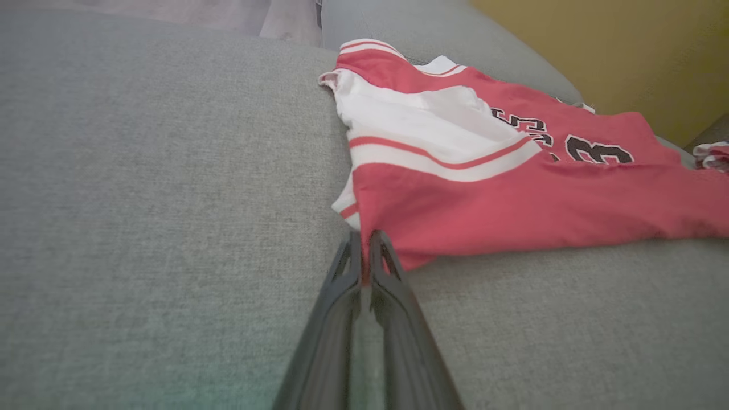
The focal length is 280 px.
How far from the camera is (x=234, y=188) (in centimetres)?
12.8

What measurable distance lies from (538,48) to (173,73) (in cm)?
100.3

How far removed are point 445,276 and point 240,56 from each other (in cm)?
22.5

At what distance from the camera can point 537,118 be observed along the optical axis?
263mm

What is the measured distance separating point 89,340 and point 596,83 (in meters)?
0.94

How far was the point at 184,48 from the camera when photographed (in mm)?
209

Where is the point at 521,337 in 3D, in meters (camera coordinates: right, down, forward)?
(0.068, 0.052, 0.119)

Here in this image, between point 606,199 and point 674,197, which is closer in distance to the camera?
point 606,199

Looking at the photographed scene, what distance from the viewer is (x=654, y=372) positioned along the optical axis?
12.7cm

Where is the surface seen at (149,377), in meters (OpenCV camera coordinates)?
(-0.063, 0.048, 0.079)

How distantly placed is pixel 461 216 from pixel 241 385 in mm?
113

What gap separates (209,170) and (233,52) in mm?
148

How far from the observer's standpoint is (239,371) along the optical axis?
0.282 ft

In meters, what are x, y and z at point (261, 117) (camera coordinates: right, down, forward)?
(-0.061, -0.060, 0.166)

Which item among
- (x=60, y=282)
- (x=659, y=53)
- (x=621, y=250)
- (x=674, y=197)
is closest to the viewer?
(x=60, y=282)

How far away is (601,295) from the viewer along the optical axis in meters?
0.14

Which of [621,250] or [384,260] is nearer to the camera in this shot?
[384,260]

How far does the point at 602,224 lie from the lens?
0.548 ft

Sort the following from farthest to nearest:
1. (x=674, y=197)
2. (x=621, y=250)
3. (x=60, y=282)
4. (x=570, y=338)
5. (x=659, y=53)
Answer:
(x=659, y=53), (x=674, y=197), (x=621, y=250), (x=570, y=338), (x=60, y=282)

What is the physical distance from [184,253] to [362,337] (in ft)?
0.24

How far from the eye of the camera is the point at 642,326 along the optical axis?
0.14 metres

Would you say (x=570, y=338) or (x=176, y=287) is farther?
(x=570, y=338)

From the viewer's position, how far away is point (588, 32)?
26.47 inches
